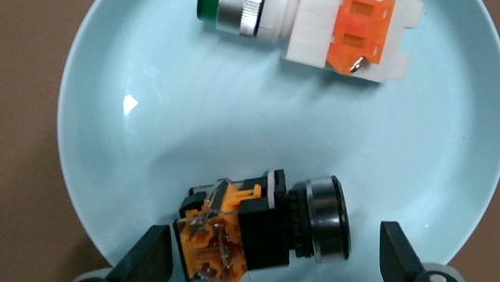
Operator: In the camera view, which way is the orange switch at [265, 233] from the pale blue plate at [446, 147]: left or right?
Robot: left
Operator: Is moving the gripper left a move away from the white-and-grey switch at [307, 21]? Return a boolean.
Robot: True
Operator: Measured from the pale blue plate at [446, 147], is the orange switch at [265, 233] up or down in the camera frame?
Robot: down
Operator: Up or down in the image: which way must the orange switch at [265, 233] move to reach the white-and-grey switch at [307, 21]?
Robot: up
